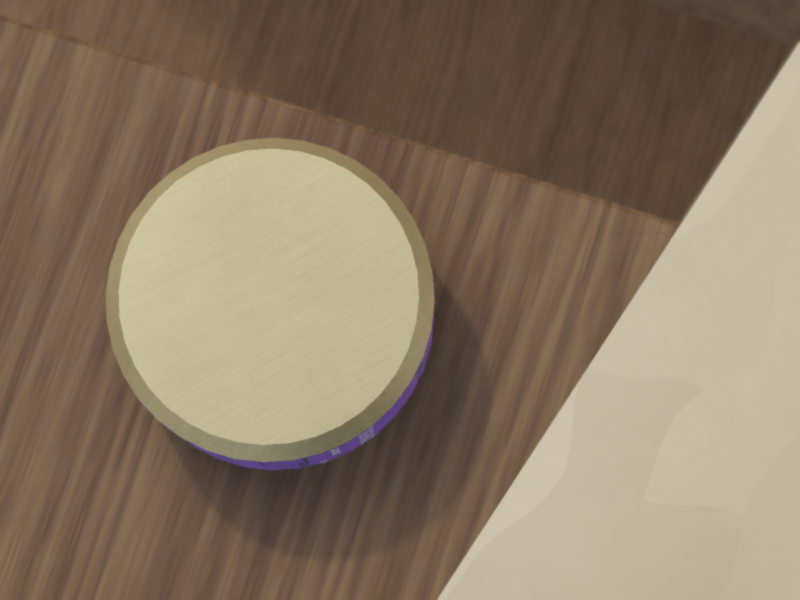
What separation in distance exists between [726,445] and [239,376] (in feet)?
0.441

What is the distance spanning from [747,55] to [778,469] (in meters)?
0.852

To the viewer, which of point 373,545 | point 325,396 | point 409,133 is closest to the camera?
point 325,396

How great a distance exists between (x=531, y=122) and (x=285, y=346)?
0.849 meters

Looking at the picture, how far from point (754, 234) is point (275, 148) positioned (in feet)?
0.445

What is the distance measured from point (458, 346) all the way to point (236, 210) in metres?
0.074

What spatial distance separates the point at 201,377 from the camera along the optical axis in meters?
0.436

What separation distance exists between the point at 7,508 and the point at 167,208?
0.095m

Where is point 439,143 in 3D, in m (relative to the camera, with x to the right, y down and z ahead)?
(0.029, -0.115, 1.263)

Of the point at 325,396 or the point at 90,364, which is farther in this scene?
the point at 90,364

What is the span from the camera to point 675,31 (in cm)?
127.5

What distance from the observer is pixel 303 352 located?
0.437 metres

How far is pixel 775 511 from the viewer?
463mm

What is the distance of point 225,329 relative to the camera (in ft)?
1.438

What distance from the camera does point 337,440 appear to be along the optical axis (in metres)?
0.436

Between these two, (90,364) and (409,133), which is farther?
(409,133)

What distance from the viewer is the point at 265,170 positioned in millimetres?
445

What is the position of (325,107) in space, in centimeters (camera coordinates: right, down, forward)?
(-5.5, -14.2, 126.9)

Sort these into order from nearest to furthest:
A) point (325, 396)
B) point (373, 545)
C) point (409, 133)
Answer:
point (325, 396) → point (373, 545) → point (409, 133)

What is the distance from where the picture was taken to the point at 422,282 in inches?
17.36

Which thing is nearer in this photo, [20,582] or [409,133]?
[20,582]

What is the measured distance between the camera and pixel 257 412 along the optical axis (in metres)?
0.434

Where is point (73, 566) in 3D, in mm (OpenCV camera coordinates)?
(-88, 72, 463)
